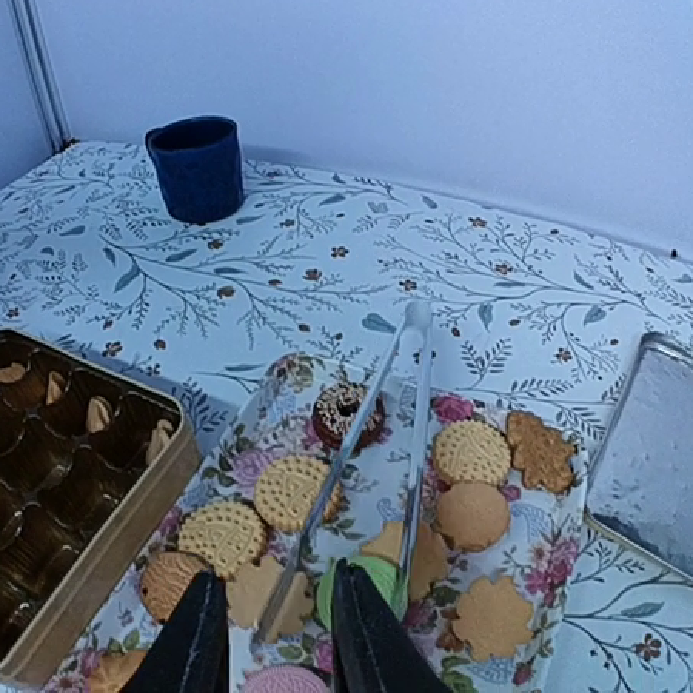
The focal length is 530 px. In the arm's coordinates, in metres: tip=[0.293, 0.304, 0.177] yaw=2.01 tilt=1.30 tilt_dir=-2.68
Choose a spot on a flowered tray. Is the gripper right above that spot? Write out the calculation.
Flowered tray: pixel (535, 553)
Spot straight below the gripper: below the image
Offset right in the image: about 0.123 m
Offset up in the image: about 0.060 m
Image right, in the arm's axes = (cos(yaw), sin(yaw)) = (cos(2.01), sin(2.01)) = (-0.425, 0.905)
Image up, in the arm's axes = (-sin(yaw), cos(yaw)) = (-0.905, -0.425)
Move = offset right * image right + offset up * image up = 0.123 * (-0.425, 0.905) + 0.060 * (-0.905, -0.425) = (-0.107, 0.086) m
Target = tip + move = (0.293, 0.304) + (-0.107, 0.086) = (0.186, 0.390) m
Distance to move = sqrt((-0.107)^2 + 0.086^2) = 0.137 m
Lined up (within 0.02 m)? 0.137 >= 0.02, so no
